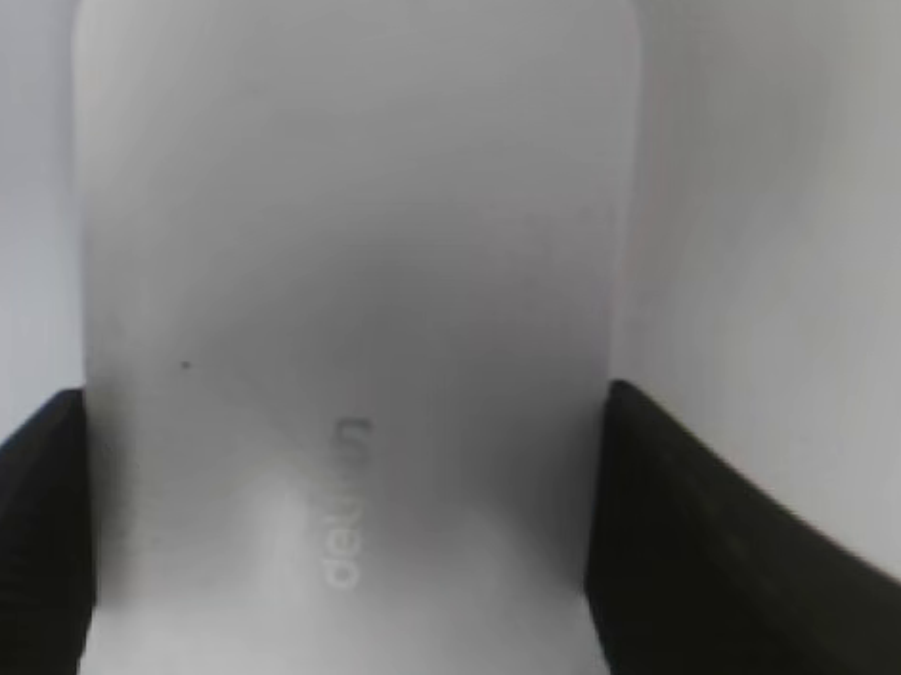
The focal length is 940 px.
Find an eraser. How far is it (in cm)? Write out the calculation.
Location: (347, 209)
Endpoints: (85, 326), (611, 326)
Apparent size = 611 - 85 = 526 px
Physical size ≈ 5.9 cm
Distance = focal length × physical size / apparent size = 940 × 5.9 / 526 = 10.5 cm
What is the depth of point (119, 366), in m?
0.10
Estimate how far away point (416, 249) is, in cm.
10.4
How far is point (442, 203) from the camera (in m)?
0.10
